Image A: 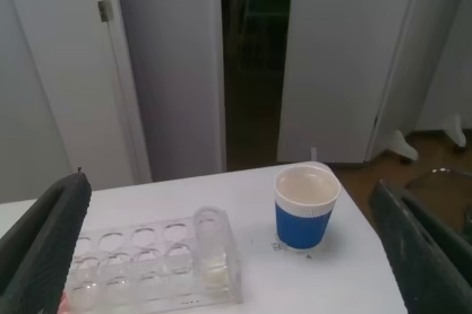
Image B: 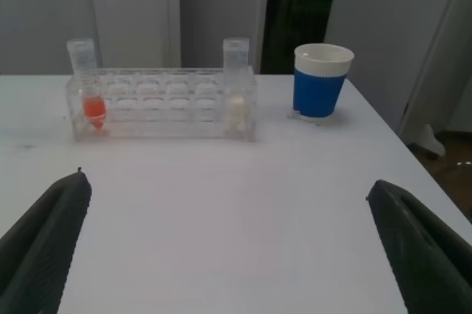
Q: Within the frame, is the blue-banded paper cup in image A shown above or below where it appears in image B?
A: Below.
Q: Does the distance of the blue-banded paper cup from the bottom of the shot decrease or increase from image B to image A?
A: Decrease.
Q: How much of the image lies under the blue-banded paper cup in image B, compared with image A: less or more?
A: More.
